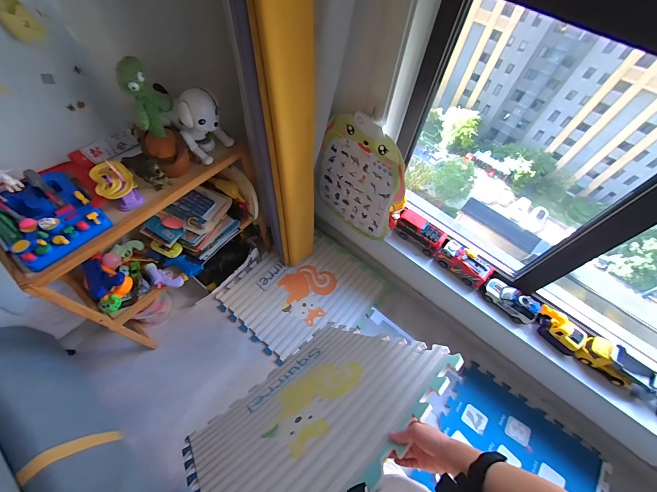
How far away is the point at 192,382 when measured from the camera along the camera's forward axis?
114.2 cm

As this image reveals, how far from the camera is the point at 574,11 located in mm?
971

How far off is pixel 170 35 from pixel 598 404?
174.3 centimetres

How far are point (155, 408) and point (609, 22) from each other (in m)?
1.939

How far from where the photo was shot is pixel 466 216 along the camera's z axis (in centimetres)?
130.5

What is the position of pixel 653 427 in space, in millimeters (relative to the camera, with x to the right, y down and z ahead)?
(987, 553, 884)

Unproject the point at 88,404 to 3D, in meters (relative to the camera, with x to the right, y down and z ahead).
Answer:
(-0.808, 0.534, 0.978)

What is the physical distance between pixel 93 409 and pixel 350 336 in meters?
0.897

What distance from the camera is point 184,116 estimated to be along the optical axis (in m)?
0.759

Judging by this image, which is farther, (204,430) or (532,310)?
(532,310)

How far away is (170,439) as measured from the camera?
1.009 meters

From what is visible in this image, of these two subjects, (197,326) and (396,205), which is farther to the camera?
(197,326)

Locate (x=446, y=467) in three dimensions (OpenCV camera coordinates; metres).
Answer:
(0.194, 0.365, 0.480)

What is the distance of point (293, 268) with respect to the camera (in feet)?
4.621

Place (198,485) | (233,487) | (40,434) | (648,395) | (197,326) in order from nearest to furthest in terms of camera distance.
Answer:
1. (233,487)
2. (198,485)
3. (40,434)
4. (648,395)
5. (197,326)

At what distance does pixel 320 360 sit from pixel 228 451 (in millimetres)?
333

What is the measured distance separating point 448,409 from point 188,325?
1.130m

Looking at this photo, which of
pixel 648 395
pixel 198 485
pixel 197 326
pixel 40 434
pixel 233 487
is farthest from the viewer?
pixel 197 326

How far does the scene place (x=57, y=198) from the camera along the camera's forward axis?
0.710 meters

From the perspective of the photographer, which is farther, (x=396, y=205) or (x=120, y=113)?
(x=396, y=205)

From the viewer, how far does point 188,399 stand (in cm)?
110.3

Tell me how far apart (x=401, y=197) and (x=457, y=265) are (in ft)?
1.127

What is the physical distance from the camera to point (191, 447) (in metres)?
0.800
